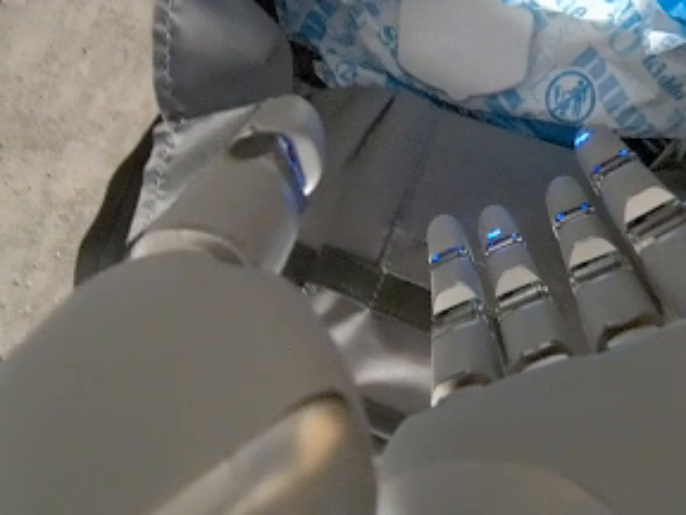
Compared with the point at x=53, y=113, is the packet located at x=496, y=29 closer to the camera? Yes.
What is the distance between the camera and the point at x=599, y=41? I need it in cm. I'd estimate 24.5 cm.
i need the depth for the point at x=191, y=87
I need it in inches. 11.4 in or so.
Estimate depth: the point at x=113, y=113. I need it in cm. Maybe 91.6 cm.
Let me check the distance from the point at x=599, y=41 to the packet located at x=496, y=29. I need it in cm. That's roughly 5.4 cm.
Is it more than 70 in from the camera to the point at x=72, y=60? No.
